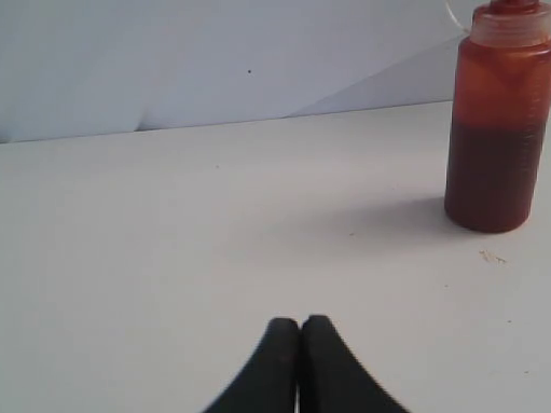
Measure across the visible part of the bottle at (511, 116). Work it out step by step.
Real span ≈ 6.6 cm
Opposite edges: (453, 106), (546, 122)
Span in the image = √((546 − 453)² + (122 − 106)²) = 94 px
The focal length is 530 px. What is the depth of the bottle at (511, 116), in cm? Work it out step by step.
Depth = focal length × real span ÷ span in the image = 530 × 6.6 ÷ 94 = 37.2 cm
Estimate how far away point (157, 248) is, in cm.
45.5
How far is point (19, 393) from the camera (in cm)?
33.9
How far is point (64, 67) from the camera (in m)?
0.60
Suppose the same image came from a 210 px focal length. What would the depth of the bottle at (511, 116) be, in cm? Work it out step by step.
Depth = focal length × real span ÷ span in the image = 210 × 6.6 ÷ 94 = 14.7 cm
